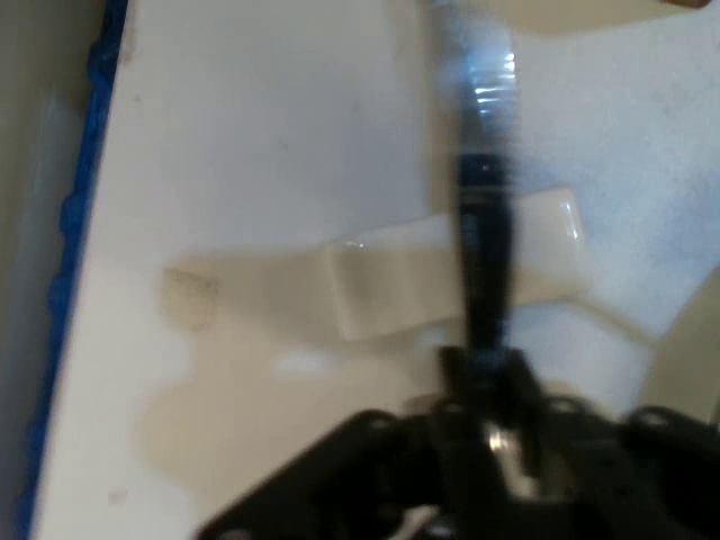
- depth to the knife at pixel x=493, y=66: 8 in
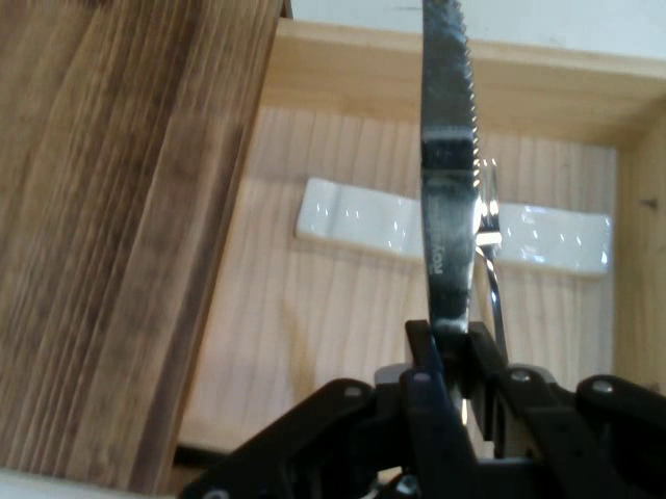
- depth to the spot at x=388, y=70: 18 in
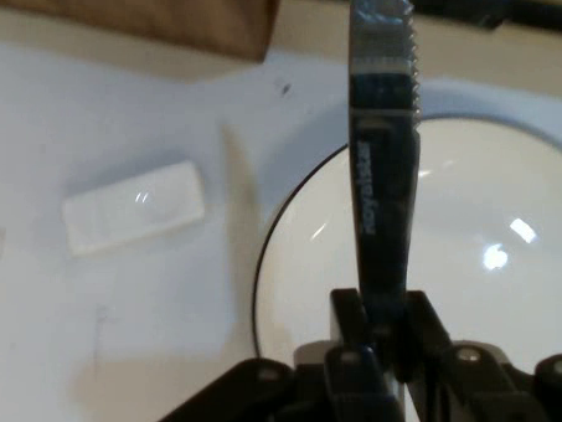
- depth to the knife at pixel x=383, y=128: 6 in
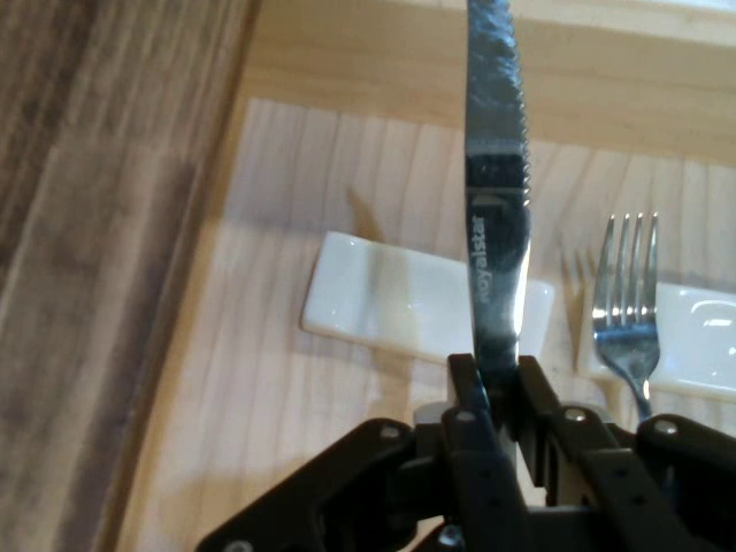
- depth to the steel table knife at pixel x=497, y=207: 6 in
